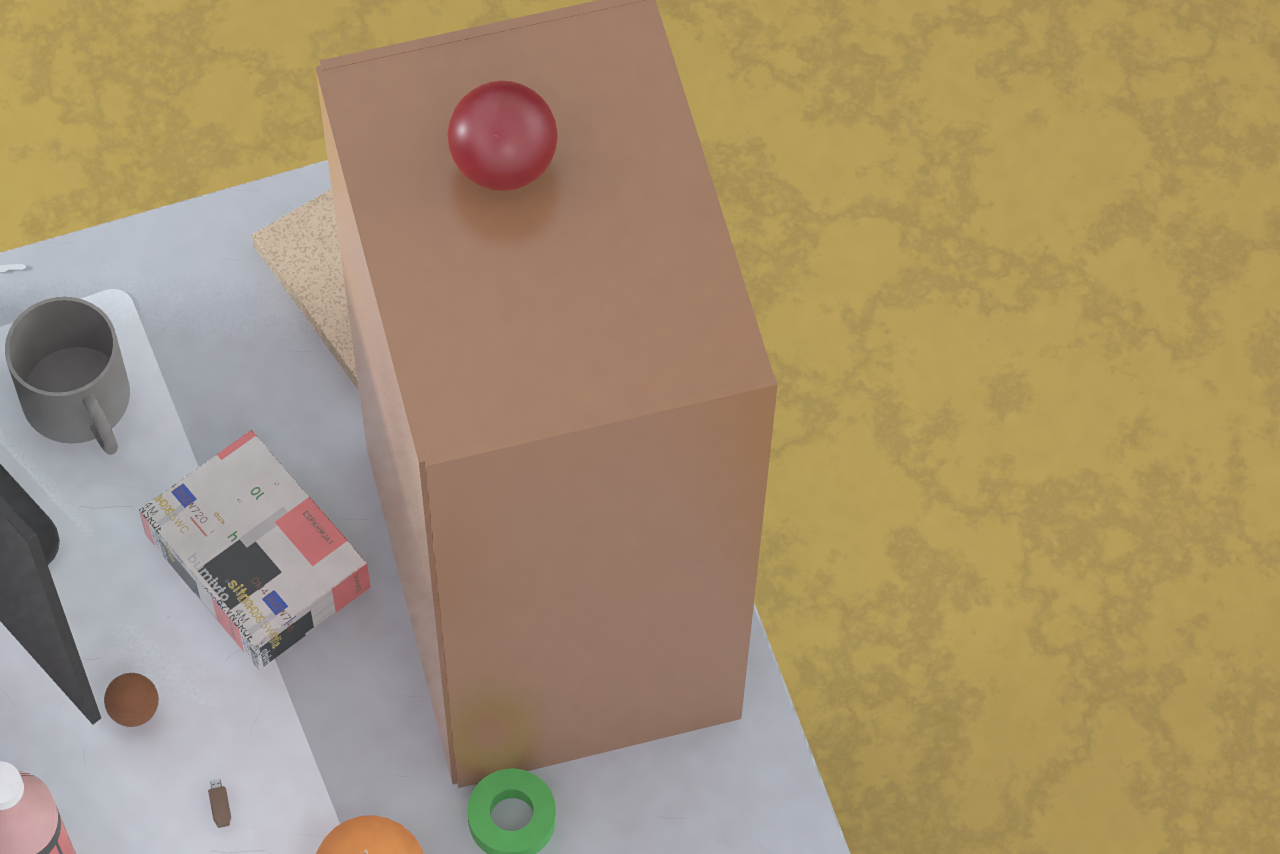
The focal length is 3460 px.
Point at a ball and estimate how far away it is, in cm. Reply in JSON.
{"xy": [502, 135], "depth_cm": 206.6}
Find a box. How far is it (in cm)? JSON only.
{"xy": [255, 549], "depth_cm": 256.3}
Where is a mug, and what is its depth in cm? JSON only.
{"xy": [68, 371], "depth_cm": 267.4}
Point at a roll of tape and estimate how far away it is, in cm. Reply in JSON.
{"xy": [501, 791], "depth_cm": 251.5}
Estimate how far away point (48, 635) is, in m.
2.37
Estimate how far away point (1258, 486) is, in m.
3.35
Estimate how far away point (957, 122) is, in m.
3.52
